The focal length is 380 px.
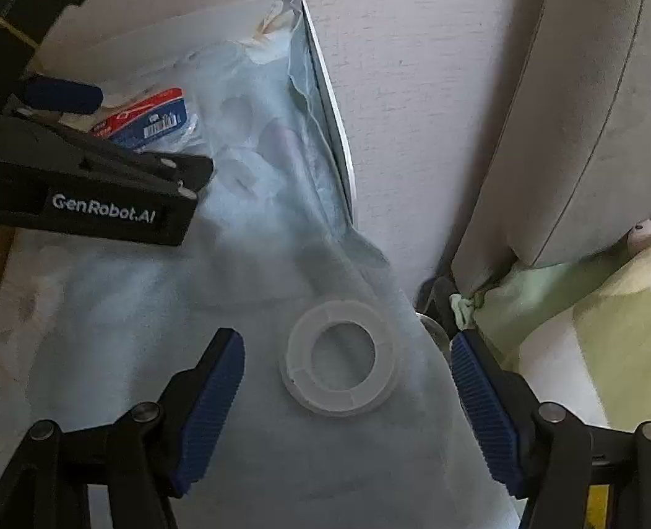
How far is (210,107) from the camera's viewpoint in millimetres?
207

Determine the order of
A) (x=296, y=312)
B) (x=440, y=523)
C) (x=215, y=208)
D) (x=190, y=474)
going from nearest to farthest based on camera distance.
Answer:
(x=190, y=474), (x=440, y=523), (x=296, y=312), (x=215, y=208)

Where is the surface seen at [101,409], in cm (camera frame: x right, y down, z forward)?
(-9.0, 5.9, 12.6)

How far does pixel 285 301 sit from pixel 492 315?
1.194 ft

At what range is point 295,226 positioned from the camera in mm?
155

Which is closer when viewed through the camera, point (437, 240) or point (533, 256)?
point (533, 256)

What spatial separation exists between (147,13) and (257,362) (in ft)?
0.842

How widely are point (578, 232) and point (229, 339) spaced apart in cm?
34.1

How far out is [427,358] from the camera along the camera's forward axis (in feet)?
0.437

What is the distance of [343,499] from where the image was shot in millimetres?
109

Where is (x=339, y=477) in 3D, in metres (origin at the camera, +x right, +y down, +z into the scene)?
(0.004, 0.072, 0.113)

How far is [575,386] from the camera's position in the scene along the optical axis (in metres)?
0.249

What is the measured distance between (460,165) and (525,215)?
0.095 m

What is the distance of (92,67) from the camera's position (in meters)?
0.234

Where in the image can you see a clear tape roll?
[342,357]

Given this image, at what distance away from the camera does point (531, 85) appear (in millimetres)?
255

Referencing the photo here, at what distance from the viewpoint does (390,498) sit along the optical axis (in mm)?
109

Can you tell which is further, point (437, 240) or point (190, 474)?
point (437, 240)
